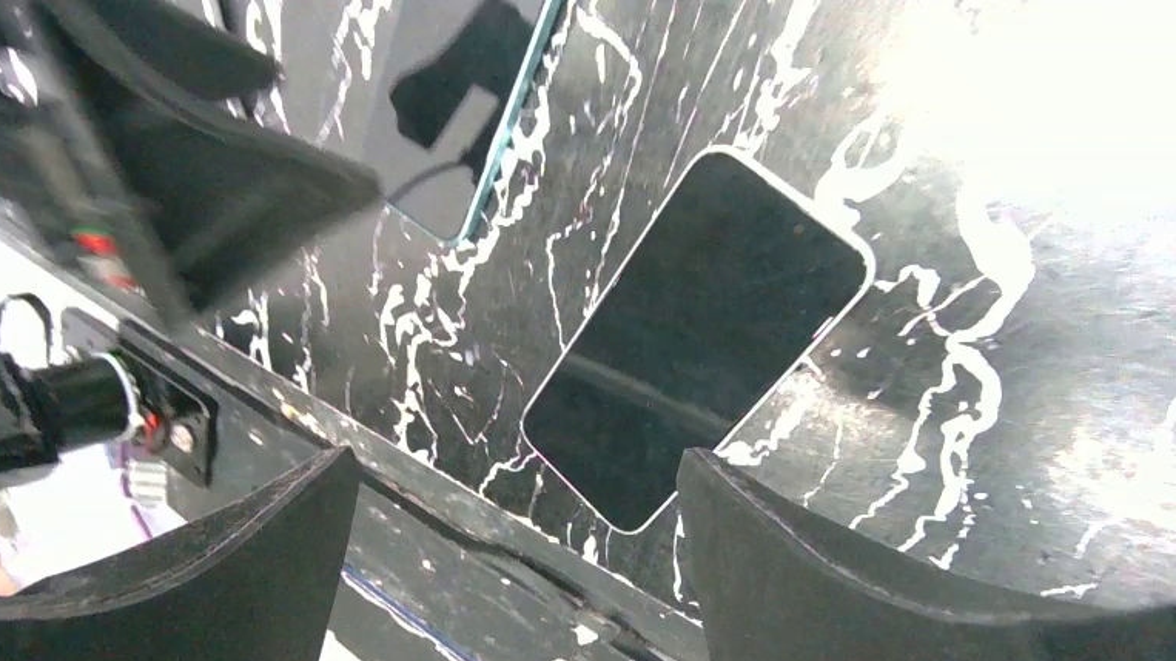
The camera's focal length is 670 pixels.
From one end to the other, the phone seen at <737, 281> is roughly 14.3 cm.
